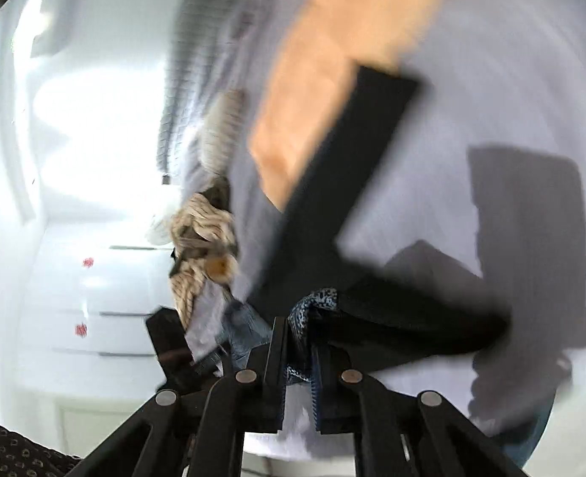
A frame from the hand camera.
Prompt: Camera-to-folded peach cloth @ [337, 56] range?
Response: 12.5 in

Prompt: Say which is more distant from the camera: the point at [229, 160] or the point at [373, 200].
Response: the point at [229, 160]

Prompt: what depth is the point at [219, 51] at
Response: 43.5 in

